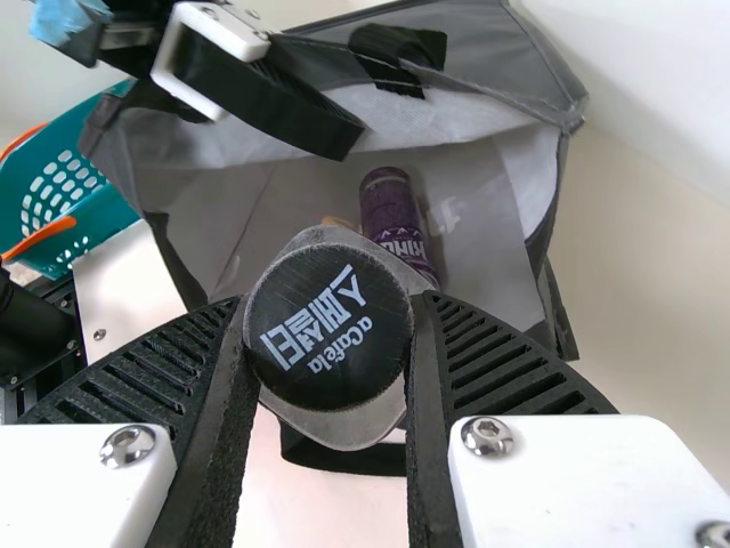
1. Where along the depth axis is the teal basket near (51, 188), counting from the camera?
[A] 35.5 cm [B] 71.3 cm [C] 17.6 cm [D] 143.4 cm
B
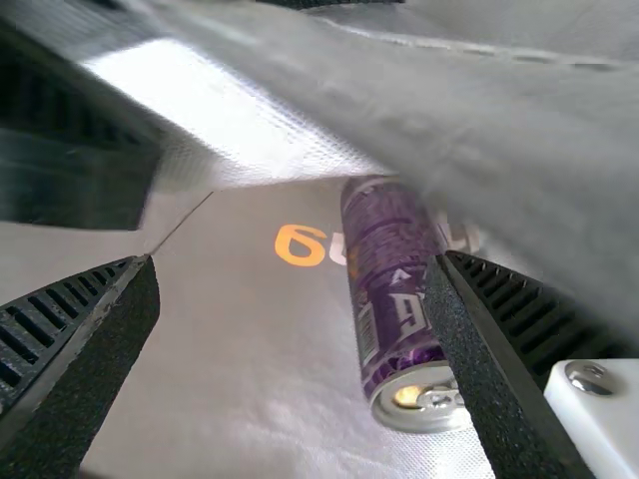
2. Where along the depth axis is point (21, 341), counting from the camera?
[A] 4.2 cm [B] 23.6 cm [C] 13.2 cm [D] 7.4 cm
D
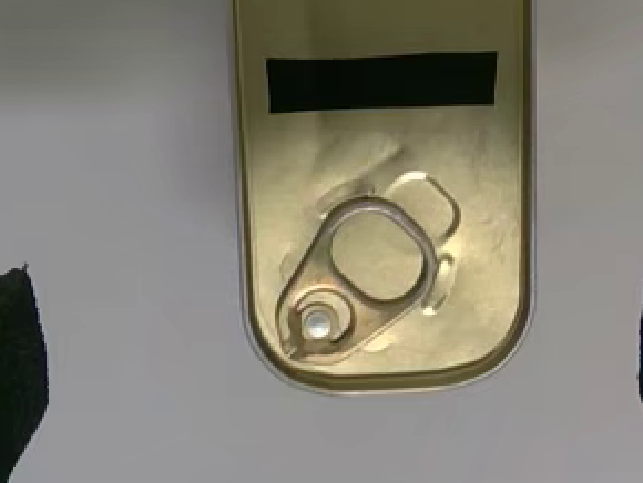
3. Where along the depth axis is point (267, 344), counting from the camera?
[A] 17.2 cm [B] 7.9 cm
A
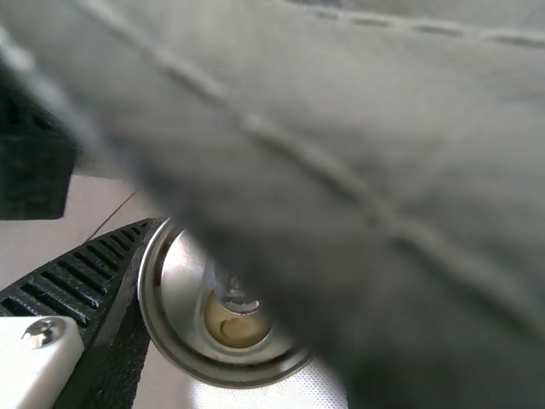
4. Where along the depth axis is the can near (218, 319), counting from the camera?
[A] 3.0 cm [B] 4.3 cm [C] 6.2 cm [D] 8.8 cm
D
